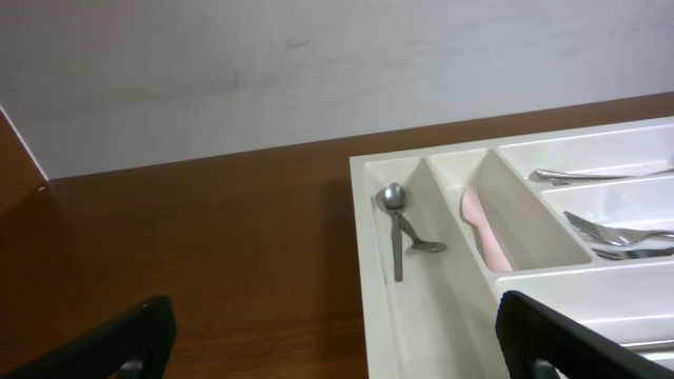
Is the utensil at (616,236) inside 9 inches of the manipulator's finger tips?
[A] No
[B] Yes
[A]
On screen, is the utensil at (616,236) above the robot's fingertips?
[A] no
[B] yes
[B]
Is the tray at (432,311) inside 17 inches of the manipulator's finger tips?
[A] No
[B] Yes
[B]
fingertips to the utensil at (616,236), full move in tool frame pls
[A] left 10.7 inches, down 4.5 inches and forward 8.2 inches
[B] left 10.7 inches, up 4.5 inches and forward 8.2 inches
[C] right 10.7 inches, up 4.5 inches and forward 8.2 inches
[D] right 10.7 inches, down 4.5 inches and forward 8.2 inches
[D]
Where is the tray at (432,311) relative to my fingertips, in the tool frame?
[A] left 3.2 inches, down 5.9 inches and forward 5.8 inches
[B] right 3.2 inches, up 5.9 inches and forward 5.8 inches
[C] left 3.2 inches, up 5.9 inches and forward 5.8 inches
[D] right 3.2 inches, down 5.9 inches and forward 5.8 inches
[D]
